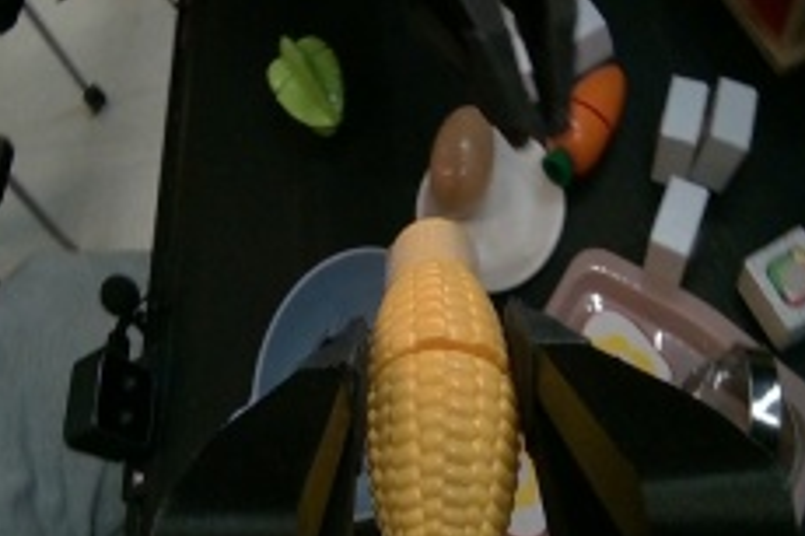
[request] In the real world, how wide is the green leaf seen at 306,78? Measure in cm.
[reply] Close to 5.8cm.
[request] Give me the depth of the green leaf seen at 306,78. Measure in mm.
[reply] It's about 436mm away.
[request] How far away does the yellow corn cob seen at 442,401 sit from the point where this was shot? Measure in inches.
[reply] That's 4.6in.
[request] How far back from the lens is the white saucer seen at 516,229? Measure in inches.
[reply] I'd estimate 14.2in.
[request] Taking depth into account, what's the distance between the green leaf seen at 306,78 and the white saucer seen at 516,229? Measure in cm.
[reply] They're about 19.4cm apart.
